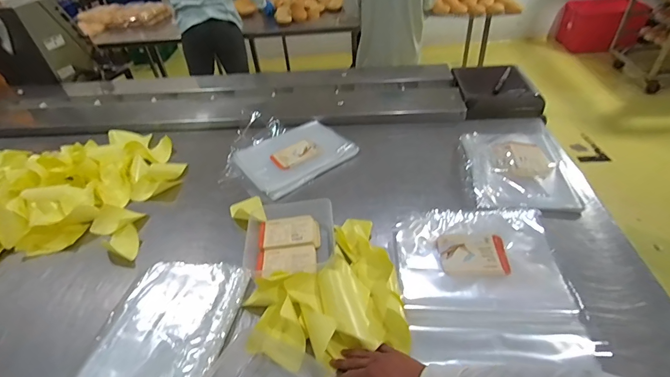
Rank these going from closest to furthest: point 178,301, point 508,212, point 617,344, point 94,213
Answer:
point 617,344 < point 178,301 < point 508,212 < point 94,213

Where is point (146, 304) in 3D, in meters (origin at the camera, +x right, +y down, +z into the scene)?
(-0.385, 0.237, 0.727)

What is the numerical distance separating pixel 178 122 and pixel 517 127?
3.943 ft

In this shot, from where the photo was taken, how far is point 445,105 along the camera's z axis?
4.105 feet

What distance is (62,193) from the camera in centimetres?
96.6

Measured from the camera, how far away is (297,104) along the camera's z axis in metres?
1.370

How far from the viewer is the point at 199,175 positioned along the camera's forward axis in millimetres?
1110

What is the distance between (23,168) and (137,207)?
16.08 inches

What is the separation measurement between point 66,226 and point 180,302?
18.74 inches

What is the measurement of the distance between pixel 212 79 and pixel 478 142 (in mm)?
1484

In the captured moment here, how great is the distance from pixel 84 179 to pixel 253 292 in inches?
28.05

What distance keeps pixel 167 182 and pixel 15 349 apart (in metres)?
0.522

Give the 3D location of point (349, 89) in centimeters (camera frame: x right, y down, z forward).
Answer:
(5.8, -38.8, 139.1)

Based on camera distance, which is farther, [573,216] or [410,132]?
[410,132]

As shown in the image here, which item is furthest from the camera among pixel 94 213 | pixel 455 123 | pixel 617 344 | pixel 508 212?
pixel 455 123

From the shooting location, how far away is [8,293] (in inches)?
31.65

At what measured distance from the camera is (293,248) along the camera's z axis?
32.14 inches

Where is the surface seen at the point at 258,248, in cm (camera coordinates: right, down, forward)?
(-17.8, 14.0, 82.7)

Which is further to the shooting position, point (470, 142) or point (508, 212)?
point (470, 142)

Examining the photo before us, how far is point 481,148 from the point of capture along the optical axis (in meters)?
1.007

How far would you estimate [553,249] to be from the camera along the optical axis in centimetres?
73.4

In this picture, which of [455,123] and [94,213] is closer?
[94,213]

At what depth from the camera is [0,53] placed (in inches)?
65.73
